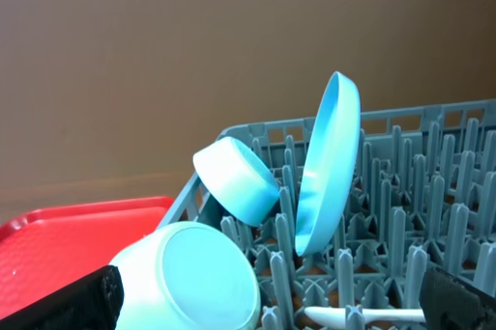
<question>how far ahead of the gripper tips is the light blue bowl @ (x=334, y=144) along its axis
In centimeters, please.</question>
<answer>14.8 cm</answer>
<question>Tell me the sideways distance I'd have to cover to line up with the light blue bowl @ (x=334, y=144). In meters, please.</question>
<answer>right: 0.046 m</answer>
